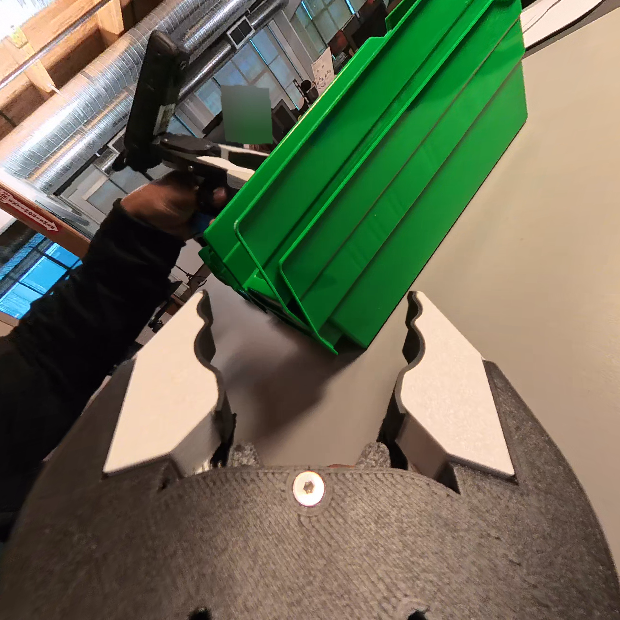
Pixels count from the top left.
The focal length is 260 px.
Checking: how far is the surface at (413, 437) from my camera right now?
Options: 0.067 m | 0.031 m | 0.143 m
0.067 m
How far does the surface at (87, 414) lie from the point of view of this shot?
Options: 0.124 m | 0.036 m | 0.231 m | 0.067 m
0.067 m
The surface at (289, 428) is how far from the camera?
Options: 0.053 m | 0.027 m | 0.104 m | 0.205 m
0.205 m
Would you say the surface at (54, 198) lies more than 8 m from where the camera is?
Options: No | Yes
No
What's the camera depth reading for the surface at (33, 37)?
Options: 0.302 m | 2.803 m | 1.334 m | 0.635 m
2.803 m
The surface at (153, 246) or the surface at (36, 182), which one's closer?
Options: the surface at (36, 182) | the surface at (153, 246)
the surface at (153, 246)
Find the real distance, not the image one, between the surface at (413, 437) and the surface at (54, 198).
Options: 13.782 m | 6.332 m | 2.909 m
6.332 m
